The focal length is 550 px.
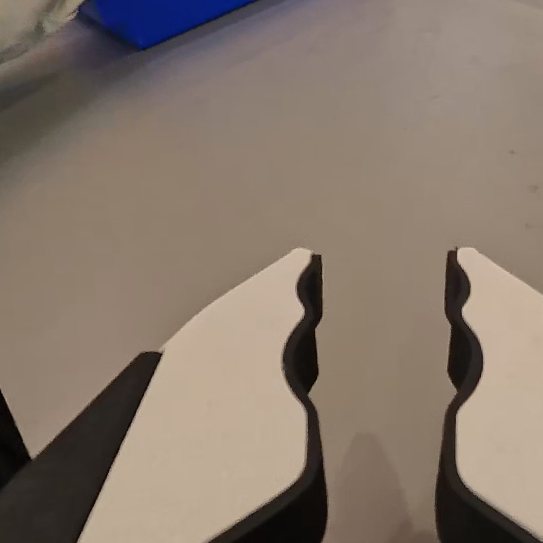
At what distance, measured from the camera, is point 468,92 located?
1.091 ft

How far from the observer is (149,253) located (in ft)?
0.987

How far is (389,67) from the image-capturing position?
378 millimetres

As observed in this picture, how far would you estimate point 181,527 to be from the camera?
68 millimetres

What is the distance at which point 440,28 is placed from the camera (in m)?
0.399

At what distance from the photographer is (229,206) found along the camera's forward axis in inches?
12.26

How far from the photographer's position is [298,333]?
98 millimetres
